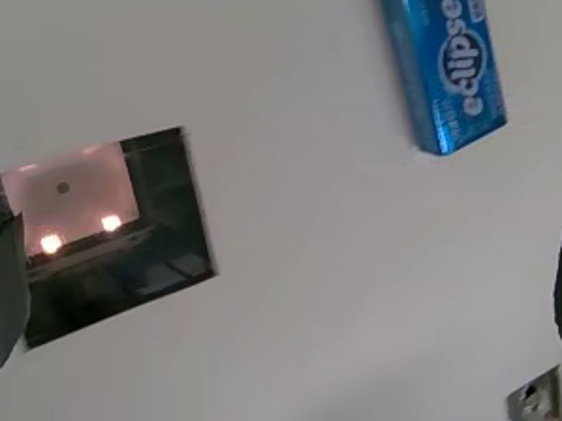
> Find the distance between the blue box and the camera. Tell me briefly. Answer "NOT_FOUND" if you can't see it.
I'd estimate 279 millimetres.
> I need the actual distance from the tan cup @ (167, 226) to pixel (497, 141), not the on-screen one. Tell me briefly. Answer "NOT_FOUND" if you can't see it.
NOT_FOUND
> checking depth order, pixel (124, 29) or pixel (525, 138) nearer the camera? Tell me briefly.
Pixel (124, 29) is nearer the lens.
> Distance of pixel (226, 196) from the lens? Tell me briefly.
I'd say 275 millimetres.
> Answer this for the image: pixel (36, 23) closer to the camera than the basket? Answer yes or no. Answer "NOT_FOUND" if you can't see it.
NOT_FOUND
